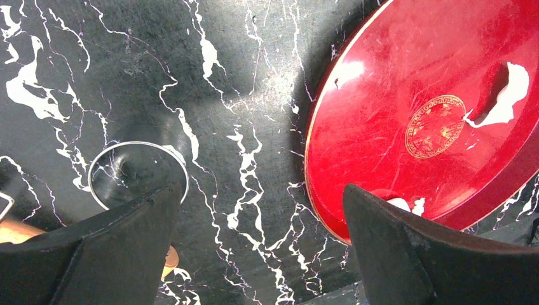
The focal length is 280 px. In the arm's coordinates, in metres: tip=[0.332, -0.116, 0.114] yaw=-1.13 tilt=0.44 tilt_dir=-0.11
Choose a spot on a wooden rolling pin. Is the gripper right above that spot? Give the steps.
Wooden rolling pin: pixel (17, 232)
Where the gripper would land: (234, 121)
Gap right in the picture ≈ -0.179 m
Gap up in the picture ≈ -0.069 m
Picture right, in the arm's axes = (cos(yaw), sin(yaw)) = (cos(-1.13), sin(-1.13)) = (0.427, -0.904)
Picture up, in the arm's axes = (-sin(yaw), cos(yaw)) = (0.904, 0.427)
Move = gap right × picture right + gap up × picture up = -0.179 × (0.427, -0.904) + (-0.069) × (0.904, 0.427) = (-0.139, 0.132) m
New position = tip + move = (0.332, -0.116) + (-0.139, 0.132) = (0.193, 0.016) m
Distance to move = √((-0.139)² + 0.132²) = 0.192 m
Lined up (within 0.02 m)? 0.192 ≥ 0.02, so no
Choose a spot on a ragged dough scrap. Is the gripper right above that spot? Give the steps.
Ragged dough scrap: pixel (513, 92)
Where the gripper would land: (234, 121)
Gap right in the picture ≈ 0.277 m
Gap up in the picture ≈ 0.012 m
Picture right, in the arm's axes = (cos(yaw), sin(yaw)) = (cos(-1.13), sin(-1.13)) = (0.427, -0.904)
Picture up, in the arm's axes = (-sin(yaw), cos(yaw)) = (0.904, 0.427)
Move = gap right × picture right + gap up × picture up = 0.277 × (0.427, -0.904) + 0.012 × (0.904, 0.427) = (0.129, -0.245) m
New position = tip + move = (0.332, -0.116) + (0.129, -0.245) = (0.461, -0.361) m
Distance to move = √(0.129² + (-0.245)²) = 0.277 m
Lined up (within 0.02 m)? 0.277 ≥ 0.02, so no
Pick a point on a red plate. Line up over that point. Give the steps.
Red plate: pixel (418, 71)
Where the gripper would land: (234, 121)
Gap right in the picture ≈ 0.168 m
Gap up in the picture ≈ 0.035 m
Picture right, in the arm's axes = (cos(yaw), sin(yaw)) = (cos(-1.13), sin(-1.13)) = (0.427, -0.904)
Picture up, in the arm's axes = (-sin(yaw), cos(yaw)) = (0.904, 0.427)
Move = gap right × picture right + gap up × picture up = 0.168 × (0.427, -0.904) + 0.035 × (0.904, 0.427) = (0.103, -0.137) m
New position = tip + move = (0.332, -0.116) + (0.103, -0.137) = (0.435, -0.253) m
Distance to move = √(0.103² + (-0.137)²) = 0.171 m
Lined up already (within 0.02 m)? 0.171 ≥ 0.02, so no
